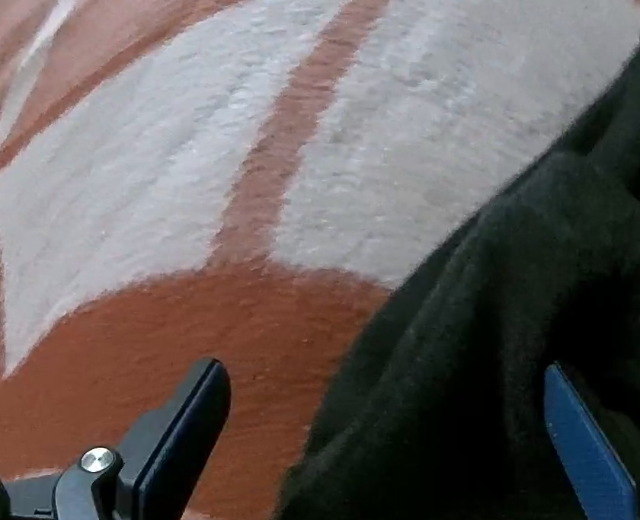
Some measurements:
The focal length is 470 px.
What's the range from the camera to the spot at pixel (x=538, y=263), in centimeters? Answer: 13.7 centimeters
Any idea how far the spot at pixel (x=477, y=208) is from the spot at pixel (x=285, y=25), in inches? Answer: 7.1 inches
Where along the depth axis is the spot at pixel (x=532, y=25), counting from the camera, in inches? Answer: 9.6 inches
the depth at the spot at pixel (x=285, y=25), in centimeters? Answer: 29.1 centimeters
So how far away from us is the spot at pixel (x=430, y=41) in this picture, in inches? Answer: 10.2 inches
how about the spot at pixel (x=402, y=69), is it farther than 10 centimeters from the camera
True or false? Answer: true
